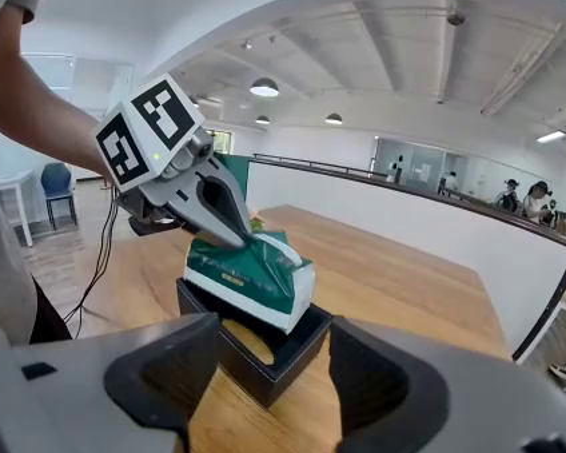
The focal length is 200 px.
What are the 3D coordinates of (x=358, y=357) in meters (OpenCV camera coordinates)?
(0.034, 0.059, 0.079)

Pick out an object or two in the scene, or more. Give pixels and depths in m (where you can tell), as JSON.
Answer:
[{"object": "green pack", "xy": [246, 271], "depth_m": 0.222}, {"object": "black box", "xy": [279, 354]}]

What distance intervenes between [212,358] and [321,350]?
0.915 feet

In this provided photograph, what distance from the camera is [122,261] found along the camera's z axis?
1.420 ft

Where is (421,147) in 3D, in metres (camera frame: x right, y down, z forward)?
(3.999, -2.236, 4.937)

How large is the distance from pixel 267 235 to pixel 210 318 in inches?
6.17

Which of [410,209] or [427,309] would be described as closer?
[427,309]

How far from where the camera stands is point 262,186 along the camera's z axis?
4.370 feet

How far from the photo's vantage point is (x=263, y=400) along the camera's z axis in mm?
204

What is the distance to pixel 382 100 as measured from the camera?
4.940 metres

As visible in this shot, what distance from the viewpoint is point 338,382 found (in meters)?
0.093

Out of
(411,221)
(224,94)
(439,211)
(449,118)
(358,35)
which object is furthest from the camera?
(224,94)

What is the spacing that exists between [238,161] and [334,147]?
17.426ft

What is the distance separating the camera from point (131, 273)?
403 millimetres

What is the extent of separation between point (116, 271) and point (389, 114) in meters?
6.638

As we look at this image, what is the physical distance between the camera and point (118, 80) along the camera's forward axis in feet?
7.491

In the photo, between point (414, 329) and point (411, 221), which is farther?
point (411, 221)

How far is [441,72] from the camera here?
3.093 meters
